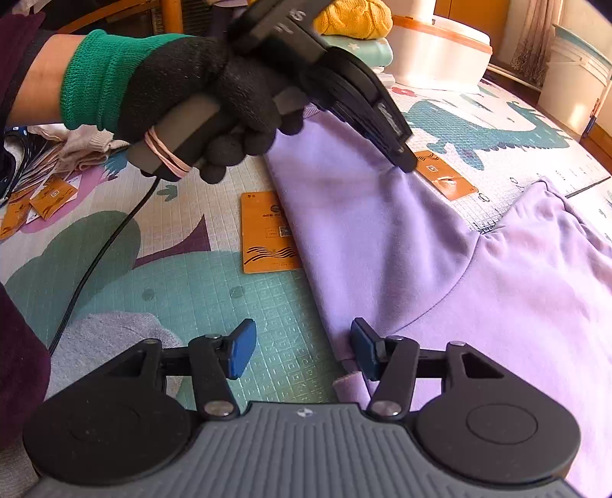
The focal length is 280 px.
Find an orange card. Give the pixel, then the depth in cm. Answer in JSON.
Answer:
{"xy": [446, 180], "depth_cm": 28.4}

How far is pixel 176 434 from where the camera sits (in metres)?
0.043

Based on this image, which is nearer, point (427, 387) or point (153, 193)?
point (427, 387)

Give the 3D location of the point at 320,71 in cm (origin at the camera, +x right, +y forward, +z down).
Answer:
(1.0, 12.7, -9.8)

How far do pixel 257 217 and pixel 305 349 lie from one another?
117mm

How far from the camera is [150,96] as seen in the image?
4.48 inches

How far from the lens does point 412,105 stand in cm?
43.1

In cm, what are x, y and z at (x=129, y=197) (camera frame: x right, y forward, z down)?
(-17.3, 24.5, -6.1)

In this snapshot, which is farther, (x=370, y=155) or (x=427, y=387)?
(x=370, y=155)

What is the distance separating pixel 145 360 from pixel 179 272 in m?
0.131

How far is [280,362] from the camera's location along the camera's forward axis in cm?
16.0

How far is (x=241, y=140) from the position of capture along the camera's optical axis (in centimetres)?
15.1

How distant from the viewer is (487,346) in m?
0.155

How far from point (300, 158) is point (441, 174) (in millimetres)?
163

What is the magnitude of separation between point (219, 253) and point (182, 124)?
0.103 metres

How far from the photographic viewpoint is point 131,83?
110 mm

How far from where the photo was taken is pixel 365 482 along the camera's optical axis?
3.6 cm

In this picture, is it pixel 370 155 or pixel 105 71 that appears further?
pixel 370 155
